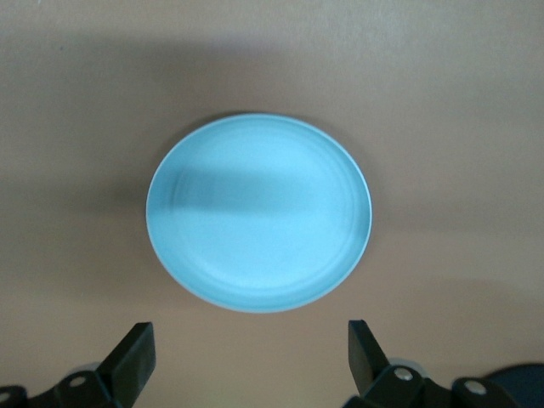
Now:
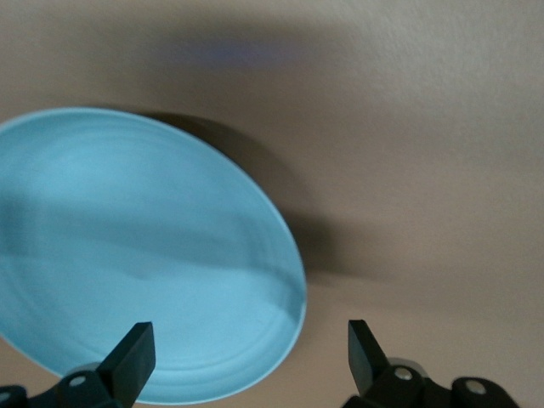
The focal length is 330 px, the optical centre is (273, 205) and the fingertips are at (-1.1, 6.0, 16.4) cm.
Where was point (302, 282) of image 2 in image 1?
[368, 211]
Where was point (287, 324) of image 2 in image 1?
[356, 242]
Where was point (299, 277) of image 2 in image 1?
[366, 208]
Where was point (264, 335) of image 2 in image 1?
[339, 254]
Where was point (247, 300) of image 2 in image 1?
[327, 231]
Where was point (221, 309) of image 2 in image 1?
[309, 241]
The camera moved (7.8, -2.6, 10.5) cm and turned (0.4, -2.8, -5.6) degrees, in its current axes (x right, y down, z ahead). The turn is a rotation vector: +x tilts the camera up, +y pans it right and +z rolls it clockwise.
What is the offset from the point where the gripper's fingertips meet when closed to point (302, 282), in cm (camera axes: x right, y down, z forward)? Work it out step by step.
Match in image 1: (368, 211)
Lens distortion: small
With the camera's turn undone = (368, 211) rotated by (-0.4, 2.8, 5.6) degrees = (385, 224)
Parallax in x = 385 - 302 = 83 px
Pixels from centre = 385 - 273 = 112 px
Depth = (focal length * move right - pixels from centre * move ahead) / parallax = (330 * 7.8 - 112 * 10.5) / 83 = (2574 - 1176) / 83 = 1398 / 83 = 16.8 cm
Right of the camera = (x - centre x) * depth / focal length = (302 - 273) * 16.8 / 330 = 1.5 cm
Down from the camera = (y - centre y) * depth / focal length = (282 - 205) * 16.8 / 330 = 3.9 cm
From the fingertips = (right, down, depth) - fingertips = (1.5, 3.9, 16.8) - (-1.1, 6.0, 16.4) = (2.6, -2.1, 0.4) cm
Would the fingertips close on that exact spot? no
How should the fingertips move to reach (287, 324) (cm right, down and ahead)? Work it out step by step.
Match in image 1: (356, 242)
Lens distortion: small
With the camera's turn undone = (356, 242) rotated by (-0.4, 2.8, 5.6) degrees = (369, 254)
Parallax in x = 369 - 287 = 82 px
Pixels from centre = 369 - 273 = 96 px
Depth = (focal length * move right - pixels from centre * move ahead) / parallax = (330 * 7.8 - 96 * 10.5) / 82 = (2574 - 1008) / 82 = 1566 / 82 = 19.1 cm
Right of the camera = (x - centre x) * depth / focal length = (287 - 273) * 19.1 / 330 = 0.8 cm
Down from the camera = (y - centre y) * depth / focal length = (324 - 205) * 19.1 / 330 = 6.9 cm
From the fingertips = (right, down, depth) - fingertips = (0.8, 6.9, 19.1) - (-1.1, 6.0, 16.4) = (1.9, 0.9, 2.7) cm
Would the fingertips close on that exact spot? no
